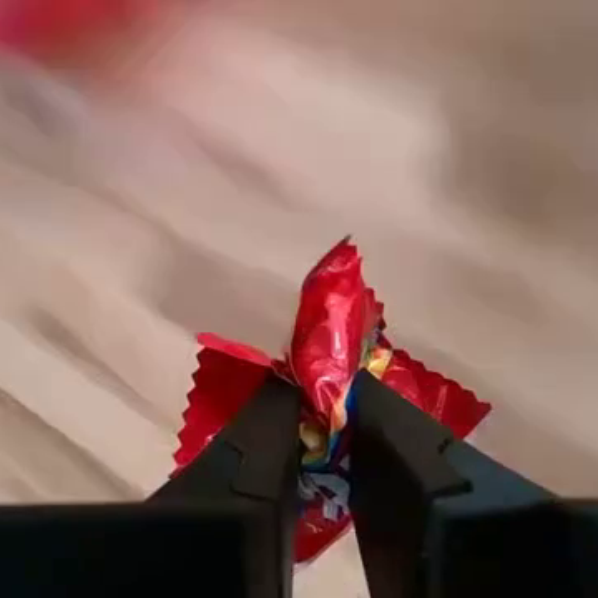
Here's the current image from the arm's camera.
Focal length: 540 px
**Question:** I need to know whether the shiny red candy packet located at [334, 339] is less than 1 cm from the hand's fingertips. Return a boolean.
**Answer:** False

